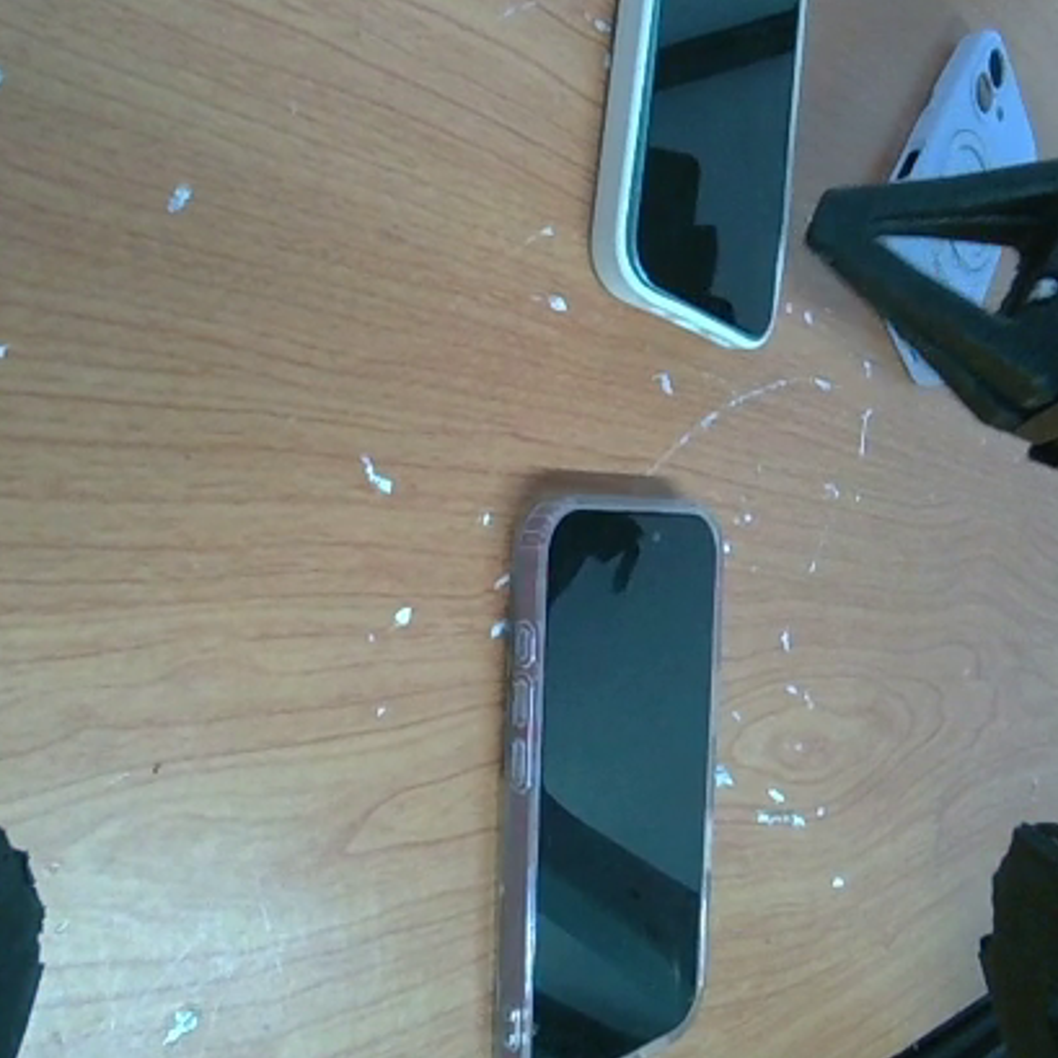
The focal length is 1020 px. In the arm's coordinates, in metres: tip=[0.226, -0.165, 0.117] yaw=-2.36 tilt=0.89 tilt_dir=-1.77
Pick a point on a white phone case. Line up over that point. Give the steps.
White phone case: at (973, 128)
Going straight down, the gripper lands at: (53, 728)
Gap right in the picture ≈ 0.357 m
Gap up in the picture ≈ 0.197 m
Picture right, in the arm's axes = (cos(yaw), sin(yaw)) = (cos(-2.36), sin(-2.36)) = (-0.710, -0.704)
Picture up, in the arm's axes = (-sin(yaw), cos(yaw)) = (0.704, -0.710)
Move = gap right * picture right + gap up * picture up = 0.357 * (-0.710, -0.704) + 0.197 * (0.704, -0.710) = (-0.115, -0.391) m
Target = tip + move = (0.226, -0.165) + (-0.115, -0.391) = (0.111, -0.556) m
Length of the move = sqrt((-0.115)^2 + (-0.391)^2) = 0.408 m
Already lined up (within 0.02 m)? 0.408 >= 0.02, so no
